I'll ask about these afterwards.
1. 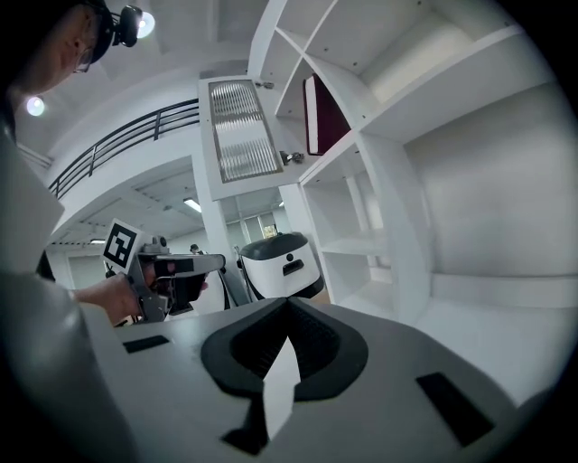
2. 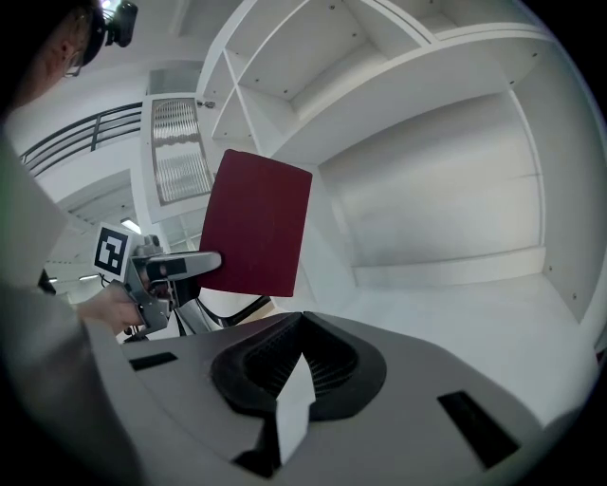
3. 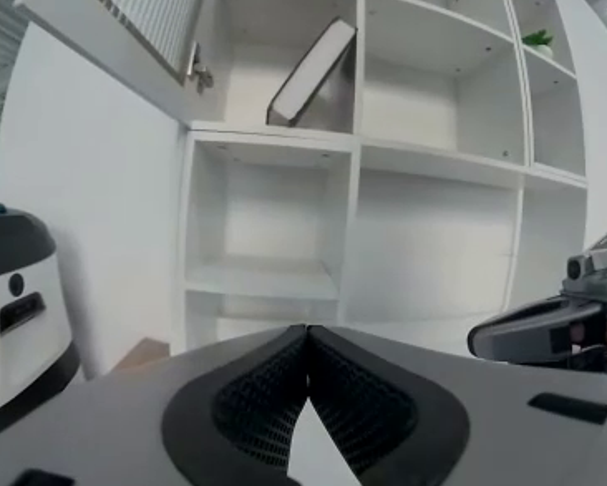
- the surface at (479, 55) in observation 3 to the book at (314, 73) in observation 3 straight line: 0.50 m
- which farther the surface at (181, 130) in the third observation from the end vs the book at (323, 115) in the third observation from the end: the surface at (181, 130) in the third observation from the end
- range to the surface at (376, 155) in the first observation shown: 0.23 m
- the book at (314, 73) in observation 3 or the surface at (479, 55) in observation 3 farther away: the surface at (479, 55) in observation 3
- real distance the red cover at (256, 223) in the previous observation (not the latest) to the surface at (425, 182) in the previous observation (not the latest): 0.47 m
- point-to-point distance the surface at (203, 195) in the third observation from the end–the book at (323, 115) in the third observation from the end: 1.59 m
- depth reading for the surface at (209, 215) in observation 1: 1.44 m
